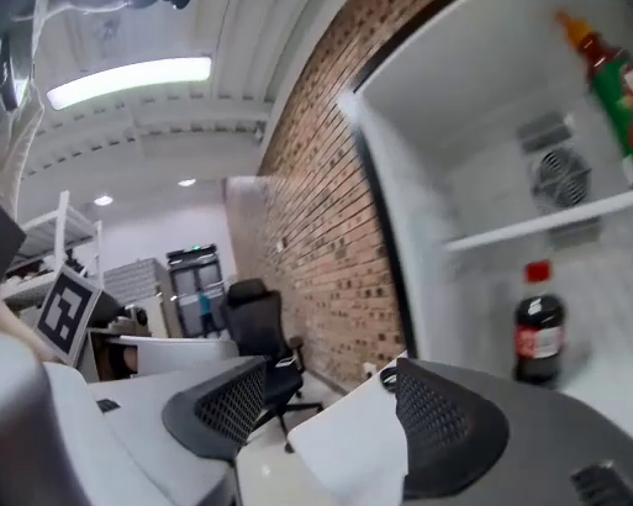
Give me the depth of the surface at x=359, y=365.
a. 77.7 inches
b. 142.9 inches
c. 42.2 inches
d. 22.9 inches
c.
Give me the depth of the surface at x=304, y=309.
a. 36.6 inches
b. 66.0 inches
b.
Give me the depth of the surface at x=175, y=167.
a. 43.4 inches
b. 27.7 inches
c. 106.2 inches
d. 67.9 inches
d.
